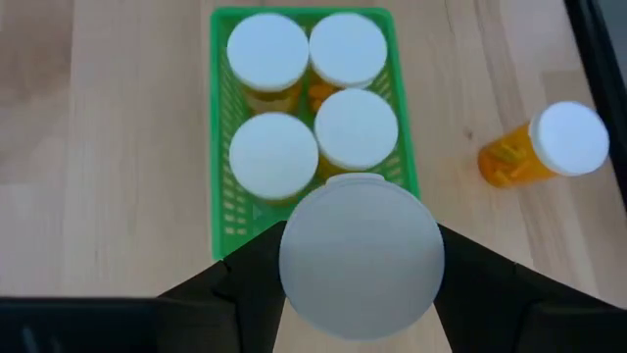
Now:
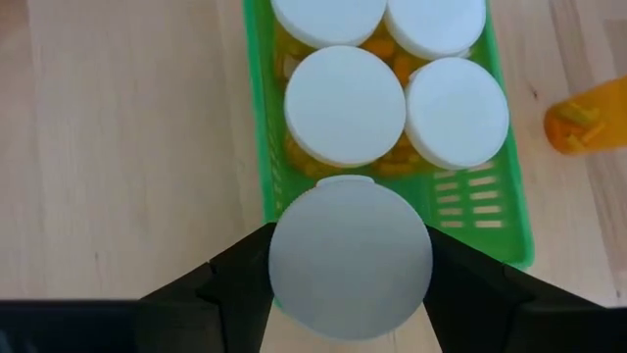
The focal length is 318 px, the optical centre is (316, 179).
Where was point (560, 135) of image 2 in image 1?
[491, 171]
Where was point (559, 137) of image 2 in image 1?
[490, 172]
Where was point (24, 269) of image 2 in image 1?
[44, 263]
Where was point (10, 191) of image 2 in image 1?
[41, 205]
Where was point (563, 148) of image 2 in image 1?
[494, 182]
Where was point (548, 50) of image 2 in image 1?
[484, 97]
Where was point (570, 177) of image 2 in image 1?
[502, 208]
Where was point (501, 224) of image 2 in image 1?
hidden
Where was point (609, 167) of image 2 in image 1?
[541, 199]
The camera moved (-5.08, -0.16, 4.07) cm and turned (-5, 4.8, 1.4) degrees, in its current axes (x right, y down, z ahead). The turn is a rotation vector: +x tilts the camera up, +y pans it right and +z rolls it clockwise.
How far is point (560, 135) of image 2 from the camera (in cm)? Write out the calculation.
Same point in image 1: (491, 171)
Lens distortion: small
Without the rotation = (491, 171) rotated by (5, -4.8, -1.4) degrees = (458, 140)
Disparity in x = 458 − 560 = -102 px
Pixels from centre = 458 − 316 = 142 px
Depth = (focal length × move right − pixels from centre × move ahead) / disparity = (318 × (-5.08) − 142 × 4.07) / (-102) = (-1615.44 − 577.94) / (-102) = -2193.38 / (-102) = 21.5 cm
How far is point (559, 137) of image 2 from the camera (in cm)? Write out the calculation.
Same point in image 1: (490, 172)
Lens distortion: small
Without the rotation = (490, 172) rotated by (5, -4.8, -1.4) degrees = (457, 141)
Disparity in x = 457 − 559 = -102 px
Pixels from centre = 457 − 316 = 141 px
Depth = (focal length × move right − pixels from centre × move ahead) / disparity = (318 × (-5.08) − 141 × 4.07) / (-102) = (-1615.44 − 573.87) / (-102) = -2189.31 / (-102) = 21.5 cm
